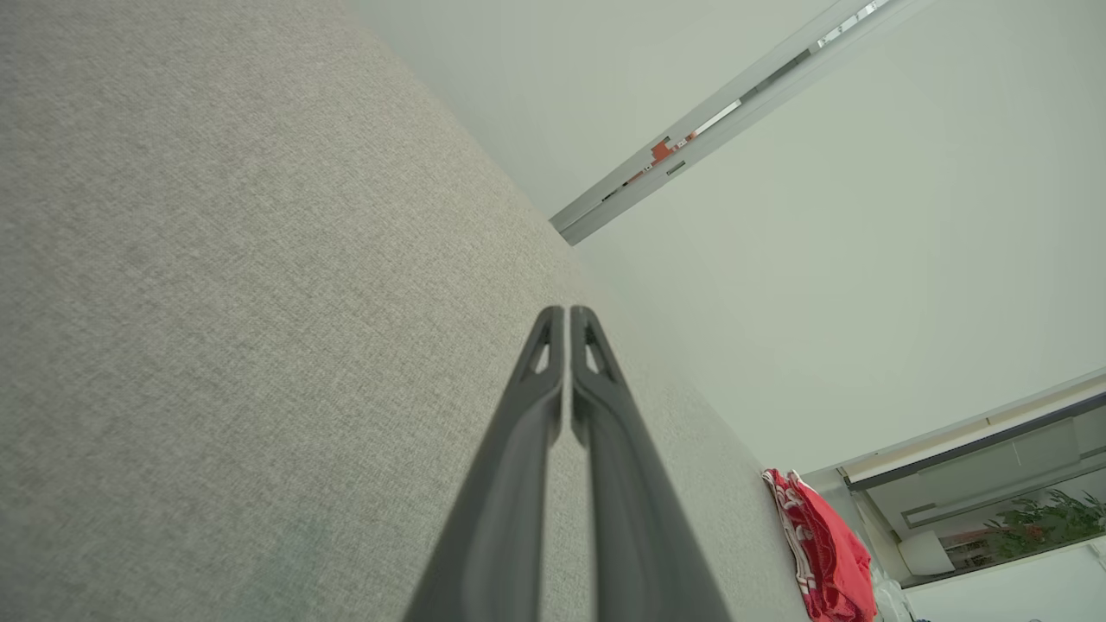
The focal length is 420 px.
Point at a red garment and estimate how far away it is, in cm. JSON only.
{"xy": [831, 554], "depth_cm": 48.8}
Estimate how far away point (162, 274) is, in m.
0.15
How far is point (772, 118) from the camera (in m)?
0.67
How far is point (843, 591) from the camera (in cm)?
46.4
